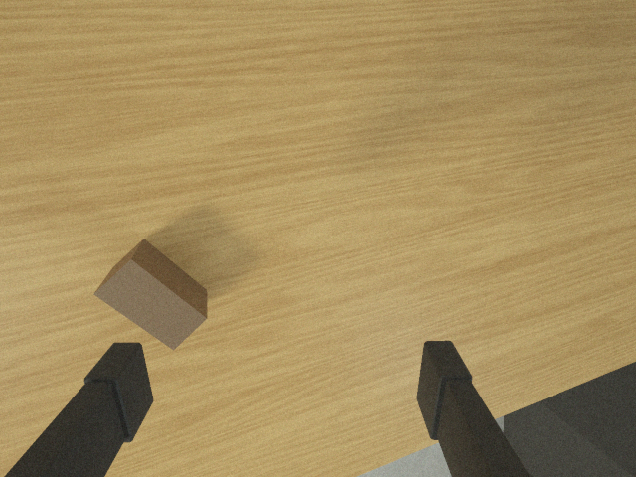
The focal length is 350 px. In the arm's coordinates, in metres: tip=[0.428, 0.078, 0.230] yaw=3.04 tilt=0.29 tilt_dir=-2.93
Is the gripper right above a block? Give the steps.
Block: at (155, 294)
Spot straight below the gripper: (246, 254)
Gap right in the picture ≈ -0.054 m
Gap up in the picture ≈ -0.004 m
Picture right, in the arm's axes = (cos(yaw), sin(yaw)) = (cos(3.04), sin(3.04)) = (-0.995, 0.101)
Picture up, in the arm's axes = (-sin(yaw), cos(yaw)) = (-0.101, -0.995)
Move = gap right × picture right + gap up × picture up = -0.054 × (-0.995, 0.101) + (-0.004) × (-0.101, -0.995) = (0.054, -0.001) m
Goal = tip + move = (0.428, 0.078) + (0.054, -0.001) = (0.482, 0.077) m
Length of the move = √(0.054² + (-0.001)²) = 0.054 m
Lined up (within 0.02 m)? 0.054 ≥ 0.02, so no
